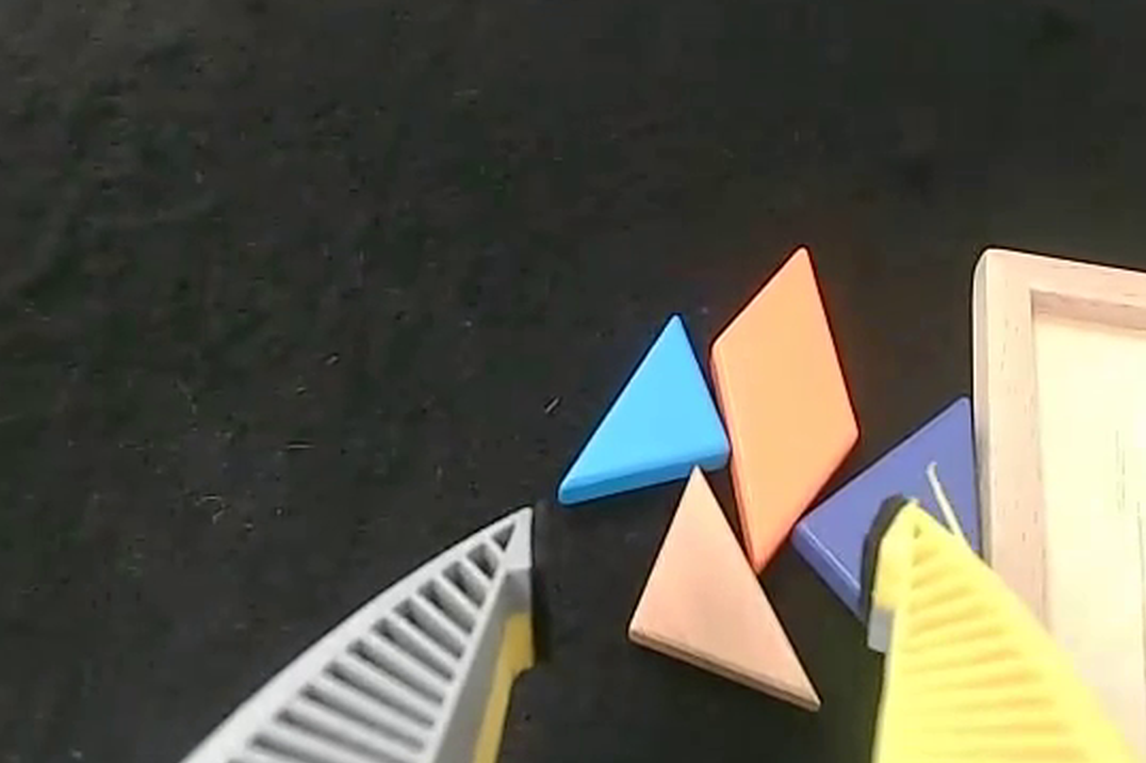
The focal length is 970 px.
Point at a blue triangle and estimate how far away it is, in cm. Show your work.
Location: (652, 431)
Edges: (611, 403), (713, 470)
Span in pixels = √((713 - 611)² + (470 - 403)²) = 122 px
True span ≈ 2.3 cm
Distance from the camera = focal length · true span / span in pixels = 970 · 2.3 / 122 = 18.3 cm
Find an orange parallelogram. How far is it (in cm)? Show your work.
Location: (787, 403)
Edges: (724, 420), (847, 397)
Span in pixels = √((847 - 724)² + (420 - 397)²) = 125 px
True span ≈ 2.5 cm
Distance from the camera = focal length · true span / span in pixels = 970 · 2.5 / 125 = 19.4 cm
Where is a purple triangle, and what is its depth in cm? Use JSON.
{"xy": [908, 463], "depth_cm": 18.6}
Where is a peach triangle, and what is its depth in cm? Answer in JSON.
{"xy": [714, 604], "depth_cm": 17.2}
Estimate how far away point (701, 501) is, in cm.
18.1
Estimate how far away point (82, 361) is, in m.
0.202
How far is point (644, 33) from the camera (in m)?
0.256
